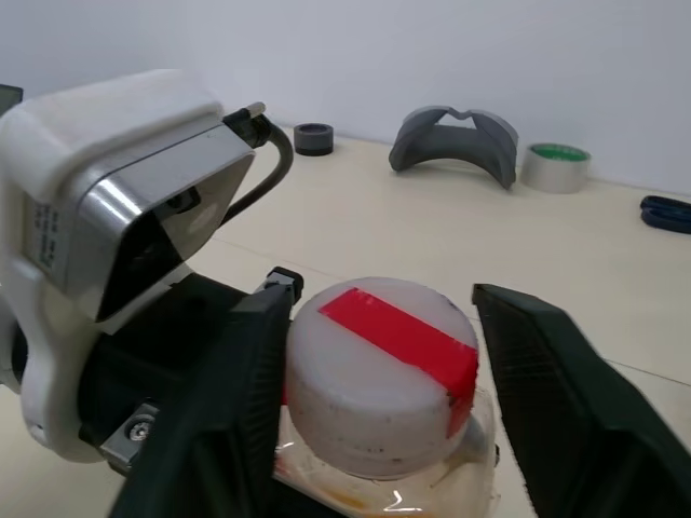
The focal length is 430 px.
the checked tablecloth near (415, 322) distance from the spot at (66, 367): not found
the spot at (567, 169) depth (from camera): 51.8 cm
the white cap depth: 8.0 cm
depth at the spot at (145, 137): 8.3 cm
